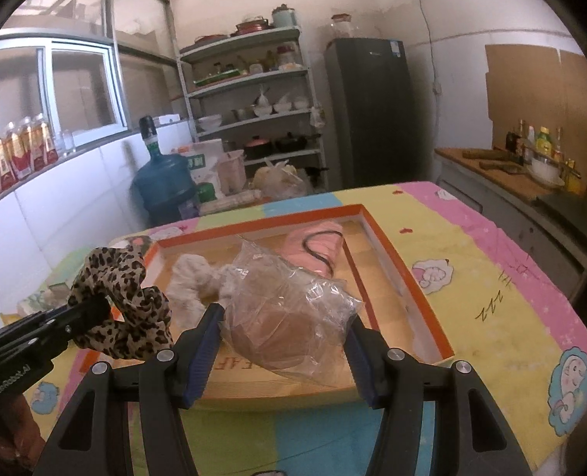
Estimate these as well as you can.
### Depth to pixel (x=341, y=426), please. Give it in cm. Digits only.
11.5

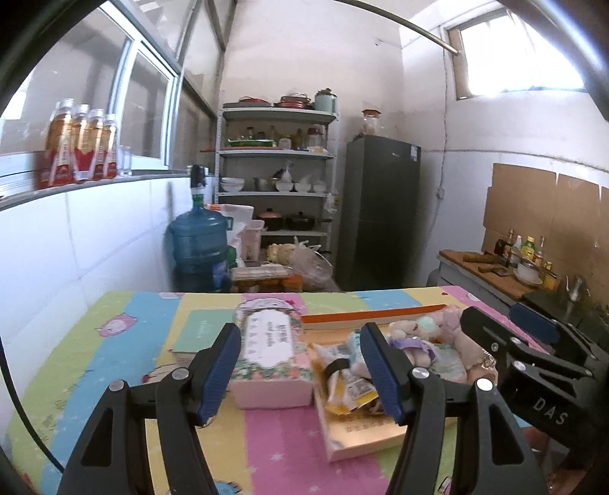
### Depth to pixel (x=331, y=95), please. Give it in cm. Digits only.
161.4

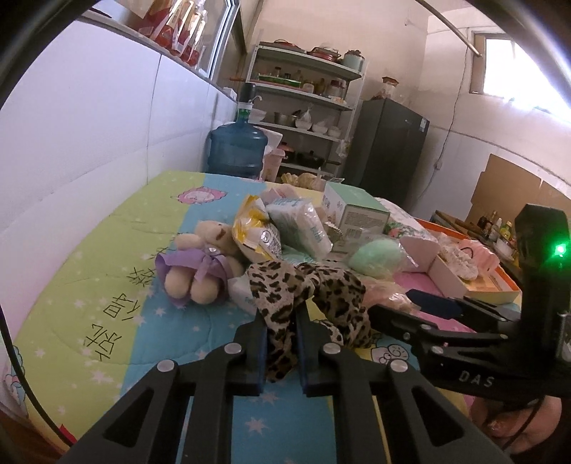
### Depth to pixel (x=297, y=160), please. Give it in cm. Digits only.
197.2

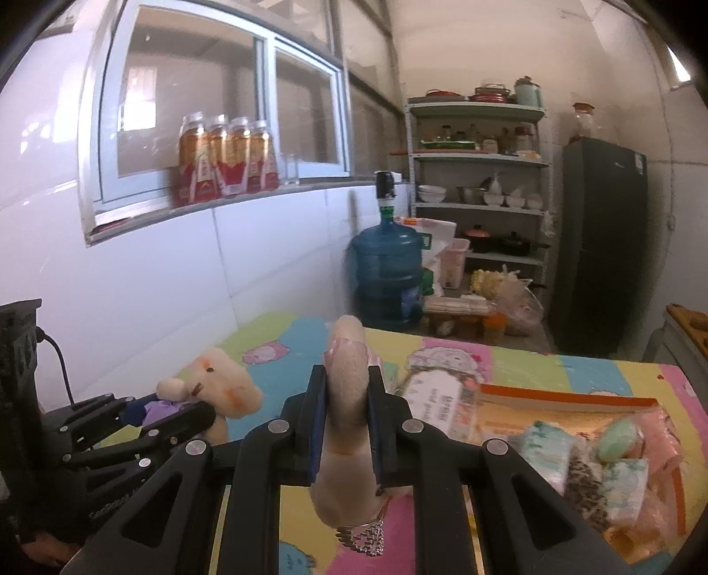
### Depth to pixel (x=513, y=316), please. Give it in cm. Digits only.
88.6

